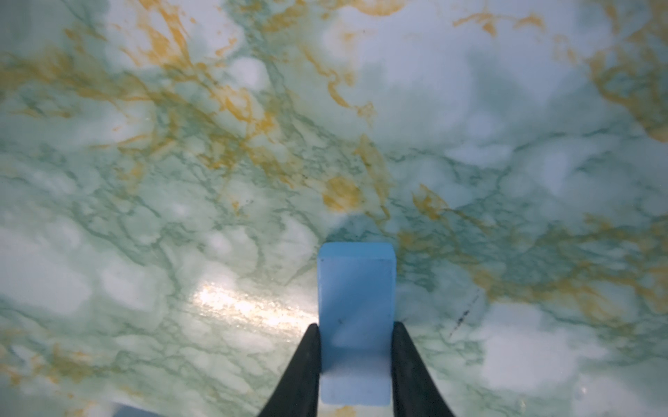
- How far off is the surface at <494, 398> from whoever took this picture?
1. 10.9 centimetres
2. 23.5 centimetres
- 1. 10.9 centimetres
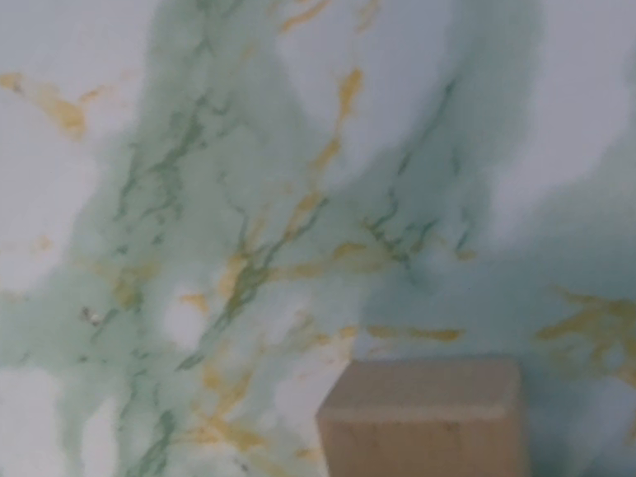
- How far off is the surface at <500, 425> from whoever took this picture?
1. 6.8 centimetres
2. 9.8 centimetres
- 1. 6.8 centimetres
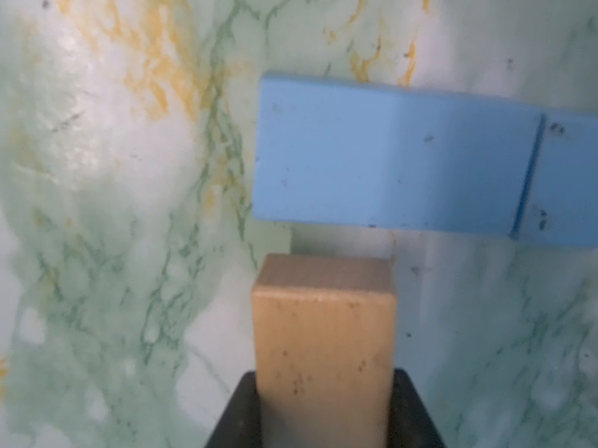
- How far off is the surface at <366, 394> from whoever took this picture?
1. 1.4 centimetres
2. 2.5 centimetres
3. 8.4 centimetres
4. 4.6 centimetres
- 3. 8.4 centimetres
